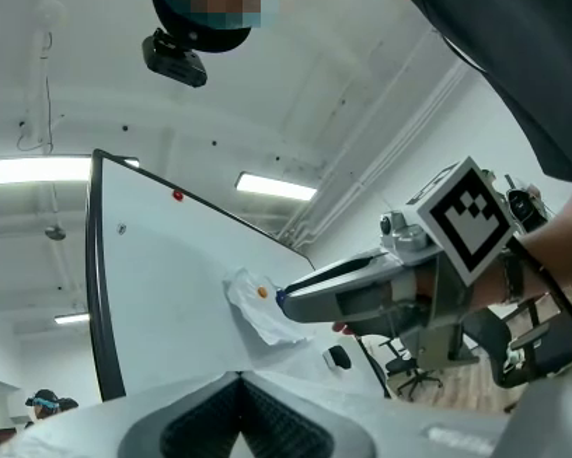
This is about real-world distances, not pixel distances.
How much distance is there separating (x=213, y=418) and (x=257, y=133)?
3.14m

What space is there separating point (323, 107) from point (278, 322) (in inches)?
130.91

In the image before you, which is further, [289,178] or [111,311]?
[289,178]

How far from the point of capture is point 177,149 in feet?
7.79

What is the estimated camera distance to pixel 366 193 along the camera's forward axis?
4022 millimetres

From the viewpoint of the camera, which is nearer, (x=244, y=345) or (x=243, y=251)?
(x=244, y=345)

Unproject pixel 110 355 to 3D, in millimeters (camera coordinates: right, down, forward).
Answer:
(-160, 116, 131)

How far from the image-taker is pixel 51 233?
4.193ft

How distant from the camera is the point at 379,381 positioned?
0.93m

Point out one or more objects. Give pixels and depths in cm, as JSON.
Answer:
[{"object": "whiteboard", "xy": [159, 294], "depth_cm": 23.8}]

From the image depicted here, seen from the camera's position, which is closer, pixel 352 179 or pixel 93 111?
pixel 93 111

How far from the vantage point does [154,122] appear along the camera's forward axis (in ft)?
6.55

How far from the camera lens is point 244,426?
0.257 ft

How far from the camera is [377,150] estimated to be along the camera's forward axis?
3946mm

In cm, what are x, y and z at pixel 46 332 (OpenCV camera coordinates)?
(-474.5, 197.6, 222.0)

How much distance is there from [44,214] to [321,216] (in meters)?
4.63

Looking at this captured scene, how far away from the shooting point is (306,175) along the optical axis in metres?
3.95

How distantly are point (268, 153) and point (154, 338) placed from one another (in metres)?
3.25
